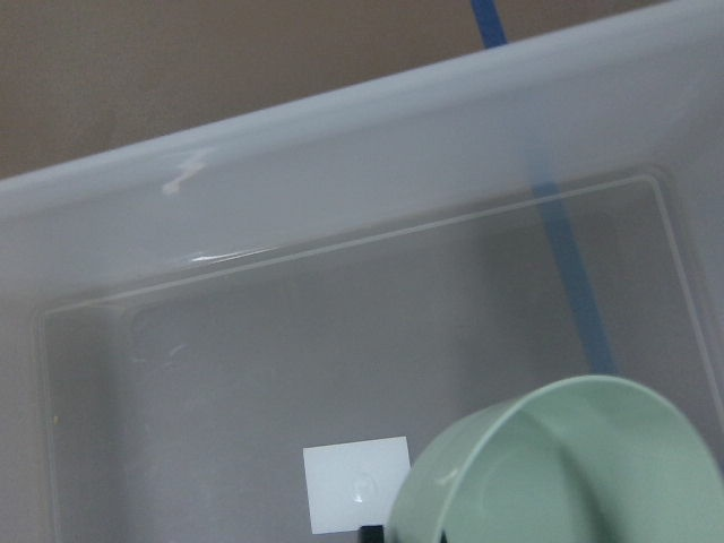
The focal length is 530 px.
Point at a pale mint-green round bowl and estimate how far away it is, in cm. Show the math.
Pixel: (589, 458)
Opposite edges: (417, 459), (713, 459)
Span in pixels = 713 - 417 = 296 px
Real span ≈ 9.6 cm
Distance = focal length × real span / span in pixels = 530 × 9.6 / 296 = 17.2 cm
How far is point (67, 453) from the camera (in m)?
0.246
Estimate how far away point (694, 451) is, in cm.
17.1
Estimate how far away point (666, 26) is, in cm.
13.0
